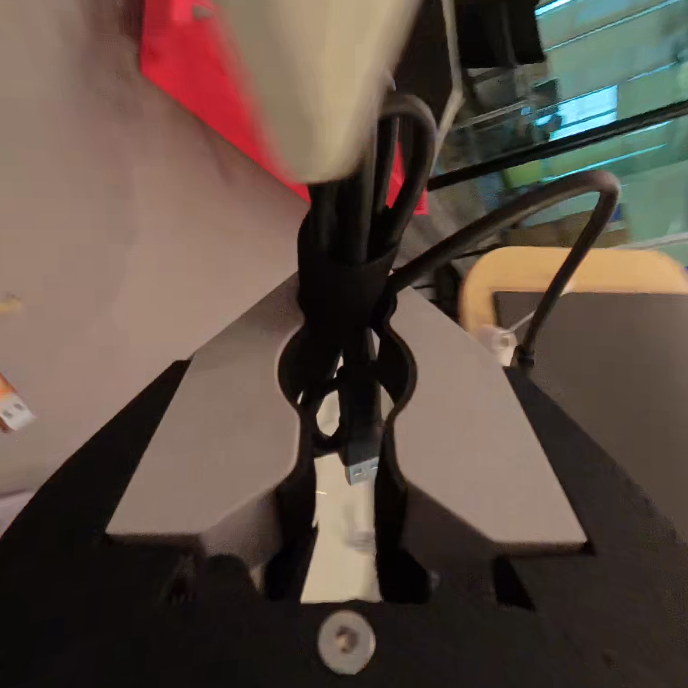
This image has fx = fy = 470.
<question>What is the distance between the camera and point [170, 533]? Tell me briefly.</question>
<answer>The distance from the camera to point [170, 533] is 0.065m.</answer>
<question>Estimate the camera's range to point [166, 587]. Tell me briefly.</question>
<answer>In this image, the depth of point [166, 587] is roughly 0.060m.</answer>
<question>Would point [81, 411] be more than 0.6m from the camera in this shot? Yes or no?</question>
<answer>No.</answer>
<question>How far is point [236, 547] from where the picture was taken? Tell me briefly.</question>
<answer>From where the picture was taken, point [236, 547] is about 0.068m away.</answer>
